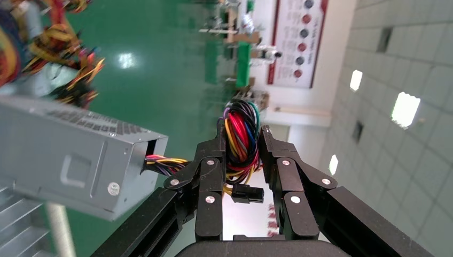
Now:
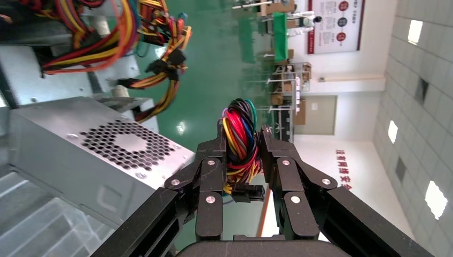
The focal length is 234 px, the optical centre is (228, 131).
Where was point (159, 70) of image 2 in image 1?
[67, 94]
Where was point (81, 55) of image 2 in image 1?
out of view
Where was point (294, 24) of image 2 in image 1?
[257, 55]
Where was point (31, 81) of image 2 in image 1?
out of view
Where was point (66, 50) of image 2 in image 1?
out of view
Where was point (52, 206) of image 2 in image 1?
out of view
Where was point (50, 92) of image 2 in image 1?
out of view
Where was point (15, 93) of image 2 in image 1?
out of view
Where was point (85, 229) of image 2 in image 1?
out of view
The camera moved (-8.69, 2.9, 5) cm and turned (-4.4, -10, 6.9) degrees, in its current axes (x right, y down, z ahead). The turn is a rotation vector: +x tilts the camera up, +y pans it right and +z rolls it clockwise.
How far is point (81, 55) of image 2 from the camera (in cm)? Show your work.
Same point in image 1: out of view, so can't triangulate
Estimated depth ≈ 23.7 cm
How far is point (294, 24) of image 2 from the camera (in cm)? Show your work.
Same point in image 1: (257, 55)
Lens distortion: small
Corrected for the turn = (257, 55) rotated by (4.4, 10, -6.9) degrees = (290, 26)
Shift in x = 290 - 294 = -4 px, too small to triangulate
Estimated depth ≈ 610.9 cm
